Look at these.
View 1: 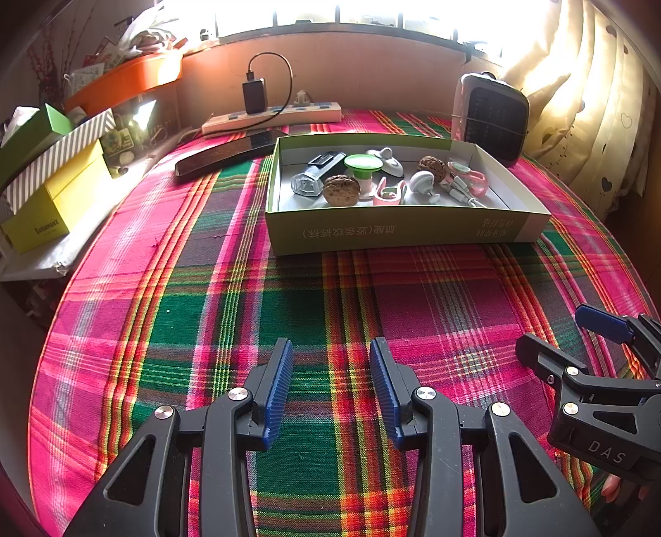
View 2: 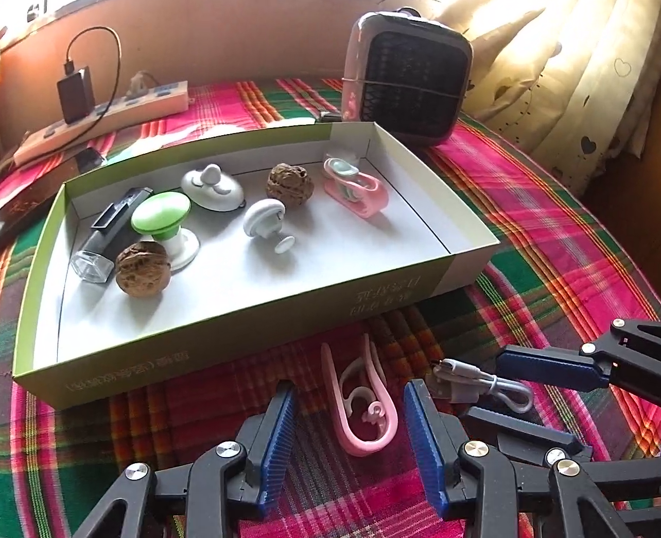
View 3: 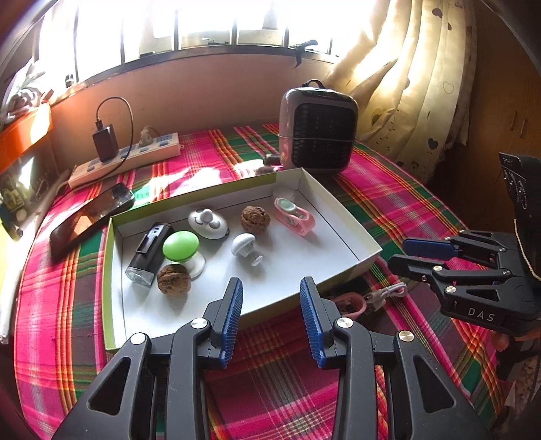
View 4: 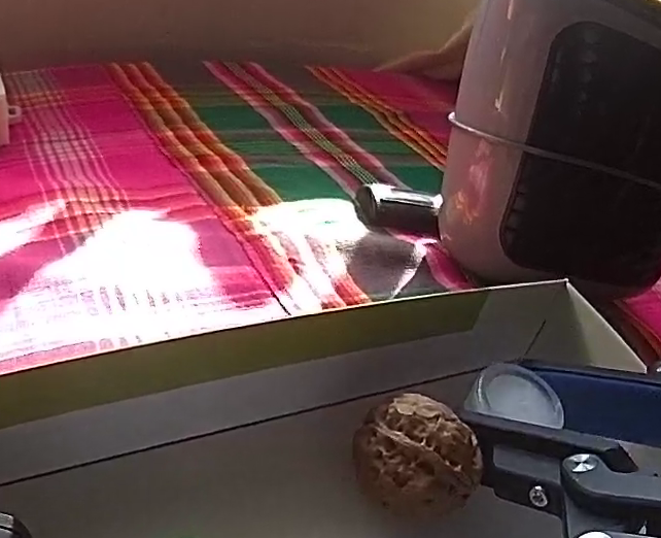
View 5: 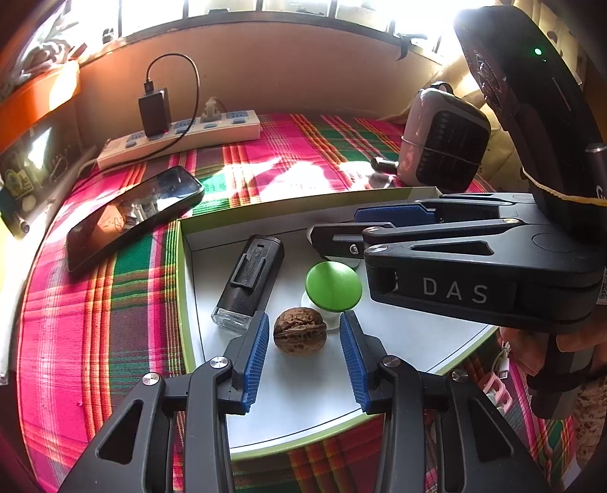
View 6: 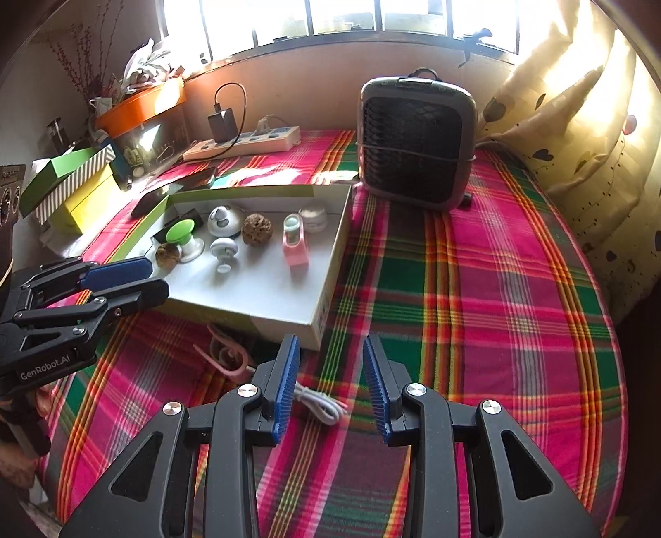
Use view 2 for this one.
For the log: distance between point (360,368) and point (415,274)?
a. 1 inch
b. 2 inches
b
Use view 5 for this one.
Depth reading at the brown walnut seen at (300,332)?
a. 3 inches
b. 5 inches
b
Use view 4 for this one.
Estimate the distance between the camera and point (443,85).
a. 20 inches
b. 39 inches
a
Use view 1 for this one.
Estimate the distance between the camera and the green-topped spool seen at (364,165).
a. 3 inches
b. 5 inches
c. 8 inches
c
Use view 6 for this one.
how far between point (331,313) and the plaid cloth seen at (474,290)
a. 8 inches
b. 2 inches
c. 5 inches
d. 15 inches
c
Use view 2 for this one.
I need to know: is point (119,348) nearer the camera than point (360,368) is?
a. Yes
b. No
a
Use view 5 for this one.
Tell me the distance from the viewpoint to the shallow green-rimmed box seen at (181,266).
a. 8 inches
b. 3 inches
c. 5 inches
c
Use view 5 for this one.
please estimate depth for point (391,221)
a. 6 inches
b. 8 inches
a
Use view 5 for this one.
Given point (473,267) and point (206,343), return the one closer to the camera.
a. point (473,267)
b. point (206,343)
a
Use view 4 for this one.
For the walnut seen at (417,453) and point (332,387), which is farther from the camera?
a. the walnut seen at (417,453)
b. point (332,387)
b
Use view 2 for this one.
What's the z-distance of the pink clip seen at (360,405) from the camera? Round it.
5 inches.
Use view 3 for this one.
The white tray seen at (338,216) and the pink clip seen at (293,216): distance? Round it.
2 inches.
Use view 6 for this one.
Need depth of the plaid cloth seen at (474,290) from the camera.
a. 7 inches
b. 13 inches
a
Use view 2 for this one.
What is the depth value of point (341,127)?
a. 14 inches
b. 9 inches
b
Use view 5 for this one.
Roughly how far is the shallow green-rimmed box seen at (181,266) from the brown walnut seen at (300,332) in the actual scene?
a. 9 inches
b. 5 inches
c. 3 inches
c
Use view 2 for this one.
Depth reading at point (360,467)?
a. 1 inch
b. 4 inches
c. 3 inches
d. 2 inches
b
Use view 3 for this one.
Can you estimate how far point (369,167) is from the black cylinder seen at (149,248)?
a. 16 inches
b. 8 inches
a
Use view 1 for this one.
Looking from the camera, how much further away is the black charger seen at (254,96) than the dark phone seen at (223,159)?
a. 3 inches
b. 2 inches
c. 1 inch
a
